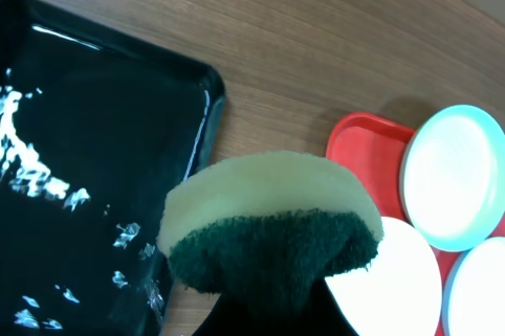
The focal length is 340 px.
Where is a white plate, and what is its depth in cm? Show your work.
Position in the image: (457, 175)
Endpoints: (456, 106), (456, 250)
Size in the image = 250 - 106 = 144 px
Real size ~ 18.1 cm
Depth = focal length * real size / size in the image = 340 * 18.1 / 144 = 42.7 cm
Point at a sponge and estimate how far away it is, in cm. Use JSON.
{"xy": [270, 226], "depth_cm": 6.4}
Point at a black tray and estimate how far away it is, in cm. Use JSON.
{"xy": [67, 93], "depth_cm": 29.0}
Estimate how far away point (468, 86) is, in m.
0.48
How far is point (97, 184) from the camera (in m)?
0.29
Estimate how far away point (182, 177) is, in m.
0.32
